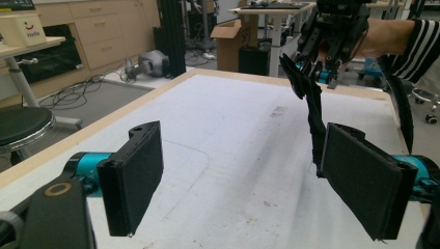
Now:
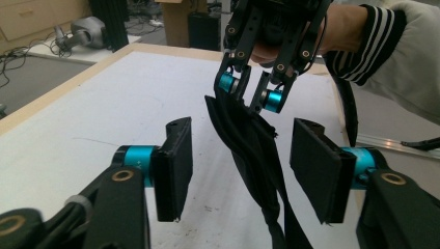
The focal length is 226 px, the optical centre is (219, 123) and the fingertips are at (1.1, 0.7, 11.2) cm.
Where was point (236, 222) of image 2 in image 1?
[293, 218]
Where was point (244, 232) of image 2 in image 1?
[301, 228]
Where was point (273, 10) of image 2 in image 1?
[328, 28]
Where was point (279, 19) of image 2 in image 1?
[332, 33]
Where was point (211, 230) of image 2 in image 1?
[270, 222]
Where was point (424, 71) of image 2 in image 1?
out of view
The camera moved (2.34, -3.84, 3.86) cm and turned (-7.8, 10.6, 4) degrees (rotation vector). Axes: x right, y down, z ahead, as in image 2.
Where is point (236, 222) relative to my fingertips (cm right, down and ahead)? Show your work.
Match in image 1: (293, 218)
Lens distortion: small
Without the rotation = (293, 218) rotated by (7.8, -10.6, -4) degrees = (251, 177)
Shift in y = 177 - 222 = -45 px
Pixels from centre = 177 - 123 = 54 px
Depth = (focal length * move down - pixels from centre * move ahead) / shift = (226 * (-3.84) - 54 * 3.86) / (-45) = (-867.84 - 208.44) / (-45) = -1076.28 / (-45) = 23.9 cm
Right of the camera = (x - centre x) * depth / focal length = (236 - 219) * 23.9 / 226 = 1.8 cm
Down from the camera = (y - centre y) * depth / focal length = (222 - 123) * 23.9 / 226 = 10.5 cm
Offset = (right, down, depth) - fingertips = (1.8, 10.5, 23.9) - (1.1, 0.7, 11.2) = (0.7, 9.8, 12.7) cm
Between the fingers? no
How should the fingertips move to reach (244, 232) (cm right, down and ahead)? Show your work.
Match in image 1: (301, 228)
Lens distortion: small
Without the rotation = (301, 228) rotated by (7.8, -10.6, -4) degrees = (259, 185)
Shift in y = 185 - 232 = -47 px
Pixels from centre = 185 - 123 = 62 px
Depth = (focal length * move down - pixels from centre * move ahead) / shift = (226 * (-3.84) - 62 * 3.86) / (-47) = (-867.84 - 239.32) / (-47) = -1107.16 / (-47) = 23.6 cm
Right of the camera: about 2.6 cm
Down from the camera: about 11.6 cm
Offset = (right, down, depth) - fingertips = (2.6, 11.6, 23.6) - (1.1, 0.7, 11.2) = (1.5, 10.9, 12.4) cm
Between the fingers? no
